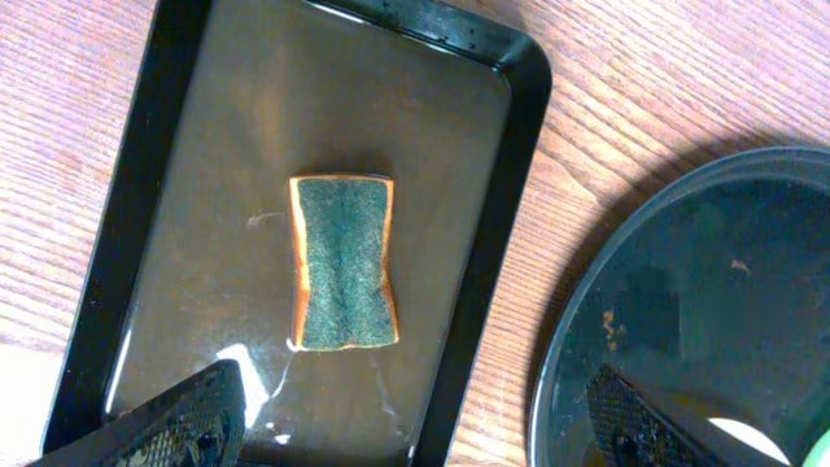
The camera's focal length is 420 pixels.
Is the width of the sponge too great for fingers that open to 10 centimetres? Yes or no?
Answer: no
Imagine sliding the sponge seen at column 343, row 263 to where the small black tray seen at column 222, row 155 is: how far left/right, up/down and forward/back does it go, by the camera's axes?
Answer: 6.5 centimetres to the left / 5.8 centimetres up / 0.2 centimetres forward
